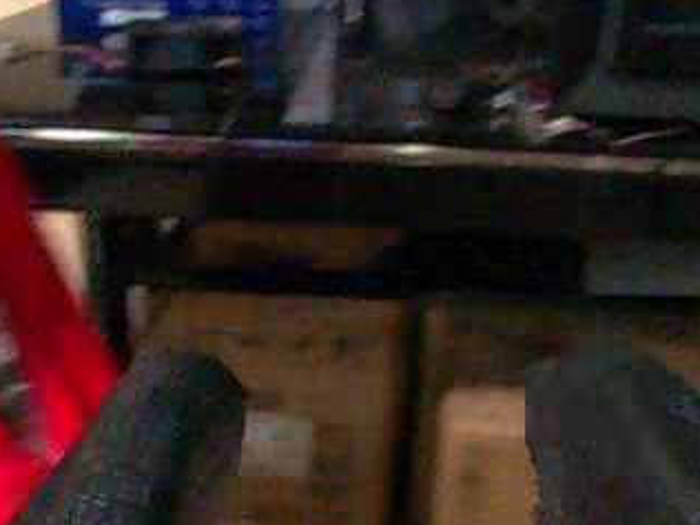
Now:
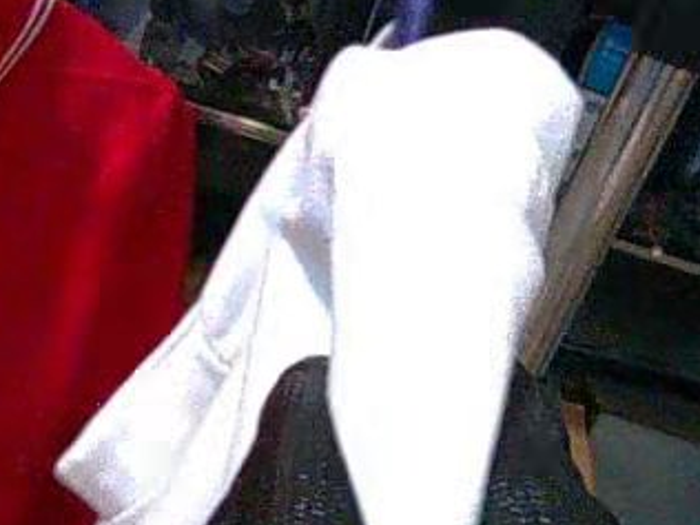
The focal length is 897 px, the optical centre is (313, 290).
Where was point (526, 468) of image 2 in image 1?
on the gripper
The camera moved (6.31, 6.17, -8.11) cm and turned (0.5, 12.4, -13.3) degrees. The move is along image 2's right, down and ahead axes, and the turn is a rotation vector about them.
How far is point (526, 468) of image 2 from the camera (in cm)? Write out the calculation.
Match in image 1: it moves with the camera, so can't triangulate
Estimated depth ≈ 7.0 cm
